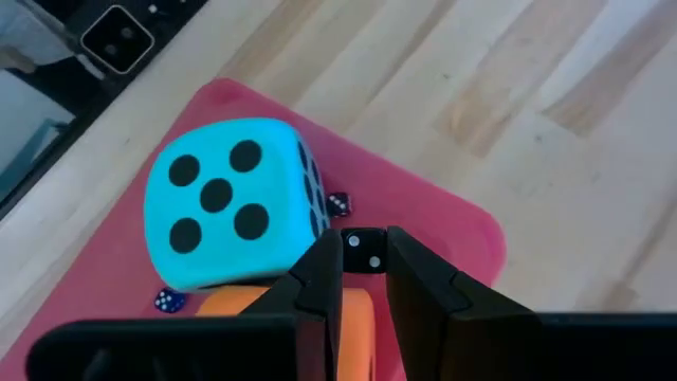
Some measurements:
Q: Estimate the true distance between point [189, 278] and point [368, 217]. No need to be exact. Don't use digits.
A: one hundred sixteen millimetres
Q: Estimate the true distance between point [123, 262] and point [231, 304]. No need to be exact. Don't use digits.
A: one hundred fifty-one millimetres
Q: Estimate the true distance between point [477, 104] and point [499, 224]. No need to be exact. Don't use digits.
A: eighty-five millimetres
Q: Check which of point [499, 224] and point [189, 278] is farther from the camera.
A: point [499, 224]
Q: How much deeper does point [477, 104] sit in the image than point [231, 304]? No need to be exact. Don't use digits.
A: eighty-six millimetres
